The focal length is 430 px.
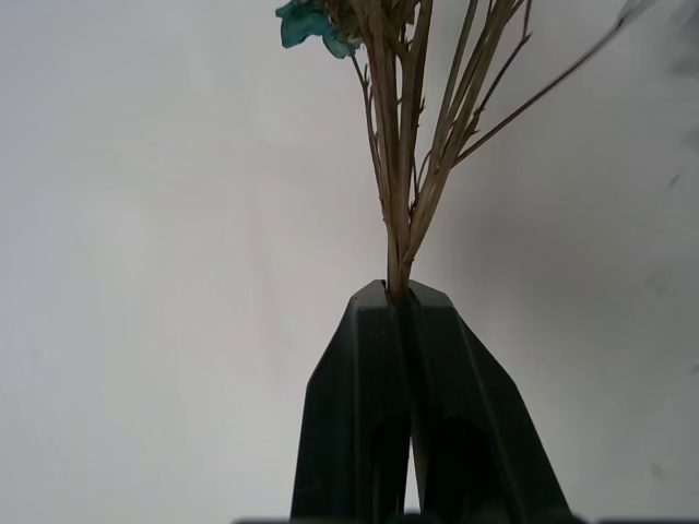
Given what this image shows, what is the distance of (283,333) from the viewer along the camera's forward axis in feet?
0.571

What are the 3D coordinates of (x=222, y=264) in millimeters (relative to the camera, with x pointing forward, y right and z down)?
(180, -53, 0)

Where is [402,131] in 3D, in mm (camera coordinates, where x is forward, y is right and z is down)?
(88, 11, -27)

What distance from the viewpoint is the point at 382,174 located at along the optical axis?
3.58 inches

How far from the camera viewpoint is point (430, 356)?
0.071 metres

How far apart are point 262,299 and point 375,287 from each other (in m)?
0.094

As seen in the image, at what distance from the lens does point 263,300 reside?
17.6cm

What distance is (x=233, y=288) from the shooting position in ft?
0.587

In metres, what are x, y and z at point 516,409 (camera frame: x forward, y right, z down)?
(0.066, 0.026, 0.023)

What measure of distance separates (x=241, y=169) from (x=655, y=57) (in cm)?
15.4

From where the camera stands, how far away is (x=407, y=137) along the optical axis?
0.088 m

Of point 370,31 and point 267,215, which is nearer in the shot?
point 370,31

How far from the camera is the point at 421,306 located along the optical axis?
0.271 ft

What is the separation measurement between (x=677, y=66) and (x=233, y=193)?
6.59 inches

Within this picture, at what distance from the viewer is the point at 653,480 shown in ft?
0.481

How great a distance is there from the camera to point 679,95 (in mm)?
145

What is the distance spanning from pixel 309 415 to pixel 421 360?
0.020 meters

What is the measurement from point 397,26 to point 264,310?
0.120m

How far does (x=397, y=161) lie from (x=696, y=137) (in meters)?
0.125

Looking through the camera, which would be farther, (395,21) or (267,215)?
(267,215)
